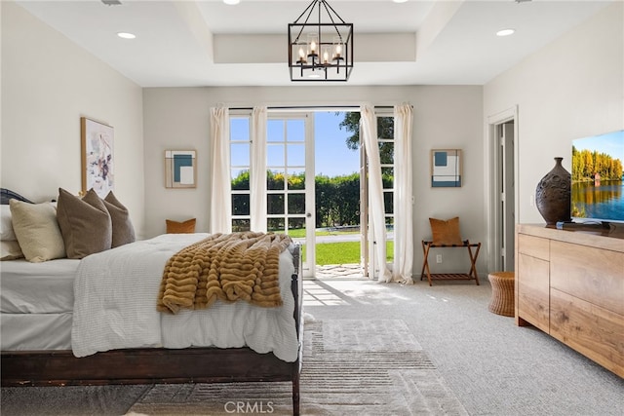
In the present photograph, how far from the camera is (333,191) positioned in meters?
10.5

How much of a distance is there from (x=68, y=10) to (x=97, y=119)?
125cm

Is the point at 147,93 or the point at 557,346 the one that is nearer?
the point at 557,346

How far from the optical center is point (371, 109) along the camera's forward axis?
5527mm

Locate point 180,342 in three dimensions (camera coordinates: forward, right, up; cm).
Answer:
(219, -66, -67)

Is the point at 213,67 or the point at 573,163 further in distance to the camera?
the point at 213,67

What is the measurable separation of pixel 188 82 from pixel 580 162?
421 centimetres

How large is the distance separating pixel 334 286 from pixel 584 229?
9.53 feet

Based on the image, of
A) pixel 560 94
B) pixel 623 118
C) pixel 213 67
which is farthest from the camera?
pixel 213 67

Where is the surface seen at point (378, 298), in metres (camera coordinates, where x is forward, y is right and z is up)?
(4.70, 0.72, -0.97)

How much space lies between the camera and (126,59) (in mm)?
4402

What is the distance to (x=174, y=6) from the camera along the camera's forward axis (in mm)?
3252

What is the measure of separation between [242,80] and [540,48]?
3.19 m

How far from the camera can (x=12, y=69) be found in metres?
3.04

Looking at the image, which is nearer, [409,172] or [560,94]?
[560,94]

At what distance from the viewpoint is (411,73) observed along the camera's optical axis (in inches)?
198

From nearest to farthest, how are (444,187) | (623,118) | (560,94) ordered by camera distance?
(623,118), (560,94), (444,187)

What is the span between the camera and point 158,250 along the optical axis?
98.2 inches

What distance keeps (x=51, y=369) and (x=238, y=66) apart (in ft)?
11.3

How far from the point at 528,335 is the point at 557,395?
106cm

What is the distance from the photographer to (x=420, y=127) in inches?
221

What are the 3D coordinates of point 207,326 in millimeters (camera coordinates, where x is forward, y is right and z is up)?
(2184, -523, -593)

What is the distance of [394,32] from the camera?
4574mm
